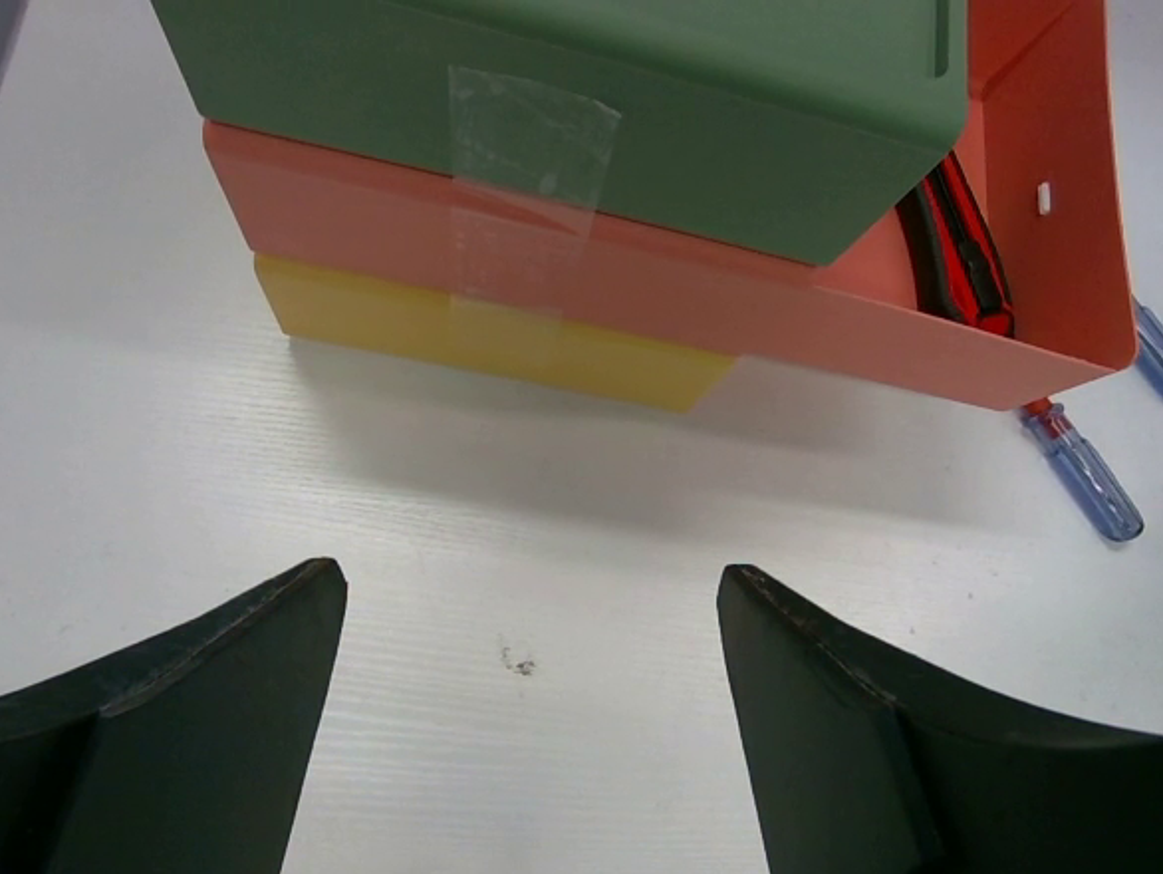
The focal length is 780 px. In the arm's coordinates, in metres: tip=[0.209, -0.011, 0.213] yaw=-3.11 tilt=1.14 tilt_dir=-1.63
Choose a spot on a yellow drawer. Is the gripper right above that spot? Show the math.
Yellow drawer: pixel (489, 338)
Going straight down, the gripper lands at: (465, 641)
Error right in the picture: about 0.004 m
Error up in the picture: about 0.125 m
Picture right, in the arm's axes = (cos(yaw), sin(yaw)) = (cos(-3.11), sin(-3.11)) = (-1.000, -0.032)
Picture up, in the arm's axes = (-sin(yaw), cos(yaw)) = (0.032, -1.000)
Move = error right * picture right + error up * picture up = 0.004 * (-1.000, -0.032) + 0.125 * (0.032, -1.000) = (0.000, -0.125) m
New position = tip + move = (0.209, -0.011) + (0.000, -0.125) = (0.209, -0.136) m
Distance to move = sqrt(0.000^2 + (-0.125)^2) = 0.125 m
Lined up (within 0.02 m)? 0.125 >= 0.02, so no
